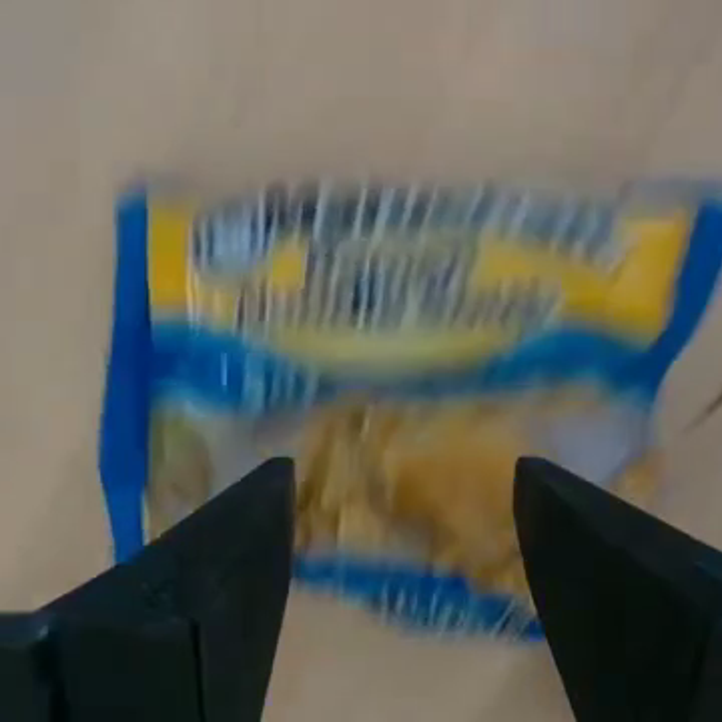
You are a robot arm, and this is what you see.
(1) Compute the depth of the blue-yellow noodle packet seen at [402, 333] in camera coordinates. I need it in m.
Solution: roughly 0.163 meters
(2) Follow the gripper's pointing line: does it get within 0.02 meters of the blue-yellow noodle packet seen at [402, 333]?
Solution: yes
